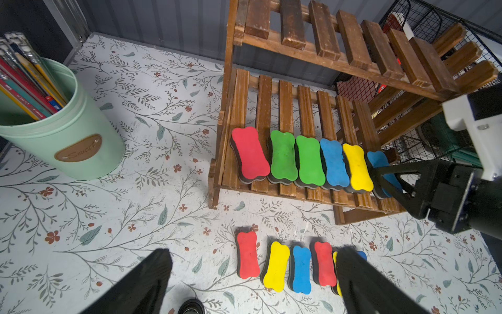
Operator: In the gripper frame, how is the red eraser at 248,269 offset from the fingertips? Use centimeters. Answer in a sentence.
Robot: The hand-frame displacement from the fingertips to the red eraser at 248,269 is 0.4 centimeters to the left, 21.3 centimeters down and 12.7 centimeters forward.
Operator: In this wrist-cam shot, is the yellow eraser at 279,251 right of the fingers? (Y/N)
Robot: Y
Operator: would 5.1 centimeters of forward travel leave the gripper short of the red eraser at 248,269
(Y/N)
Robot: Y
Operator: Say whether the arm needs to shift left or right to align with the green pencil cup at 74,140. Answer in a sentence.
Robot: Relative to the end effector, the green pencil cup at 74,140 falls on the left.
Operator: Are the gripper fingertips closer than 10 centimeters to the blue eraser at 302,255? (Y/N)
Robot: N
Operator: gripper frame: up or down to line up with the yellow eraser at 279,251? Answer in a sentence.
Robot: To aim directly at the yellow eraser at 279,251, the end effector must shift, in its own frame, down.
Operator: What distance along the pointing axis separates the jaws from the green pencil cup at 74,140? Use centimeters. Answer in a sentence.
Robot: In the gripper's forward direction, the gap from the tips to the green pencil cup at 74,140 measures 16.4 centimeters.
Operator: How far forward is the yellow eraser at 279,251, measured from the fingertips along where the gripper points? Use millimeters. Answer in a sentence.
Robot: Measured along the approach axis, the fingertips are short of the yellow eraser at 279,251 by 157 millimeters.
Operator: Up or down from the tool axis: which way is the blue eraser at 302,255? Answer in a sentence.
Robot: In the gripper frame, the vertical direction toward the blue eraser at 302,255 is down.
